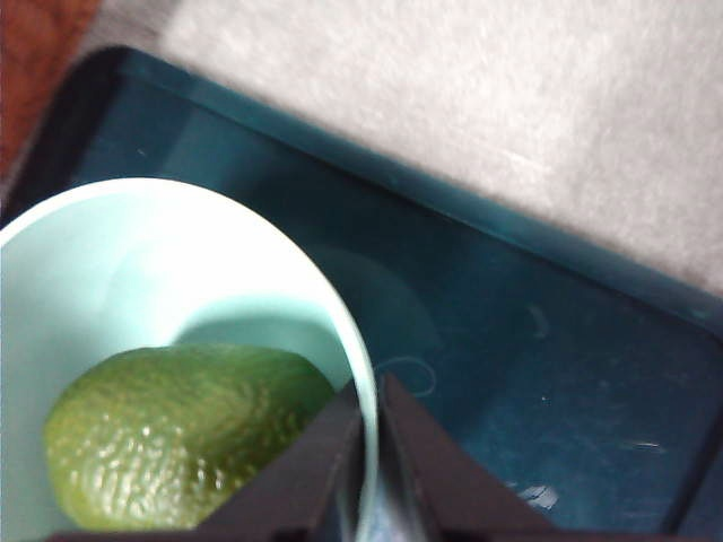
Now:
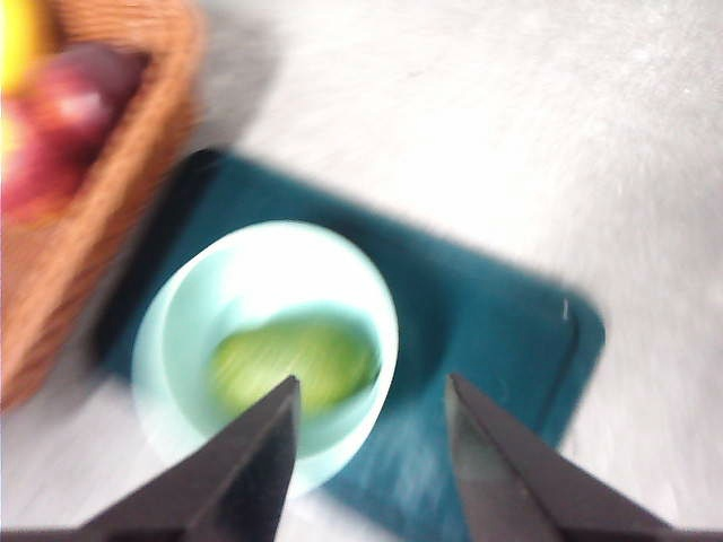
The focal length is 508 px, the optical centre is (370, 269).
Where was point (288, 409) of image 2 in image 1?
on the gripper
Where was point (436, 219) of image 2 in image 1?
[480, 168]
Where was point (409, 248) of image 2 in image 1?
[431, 218]
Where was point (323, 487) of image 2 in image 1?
out of view
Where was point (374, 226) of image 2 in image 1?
[373, 178]
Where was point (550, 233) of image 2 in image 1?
[687, 197]
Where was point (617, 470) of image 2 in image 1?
out of view
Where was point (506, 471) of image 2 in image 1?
on the gripper
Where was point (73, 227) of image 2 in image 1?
out of view
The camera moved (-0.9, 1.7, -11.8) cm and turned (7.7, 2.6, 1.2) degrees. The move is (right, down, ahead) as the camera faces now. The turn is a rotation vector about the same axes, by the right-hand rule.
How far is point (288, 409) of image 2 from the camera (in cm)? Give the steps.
Match in image 1: it moves with the camera, so can't triangulate
Depth by eye ≈ 10.7 cm
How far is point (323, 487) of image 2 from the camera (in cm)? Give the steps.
Match in image 1: out of view, so can't triangulate
Depth by eye ≈ 27.2 cm
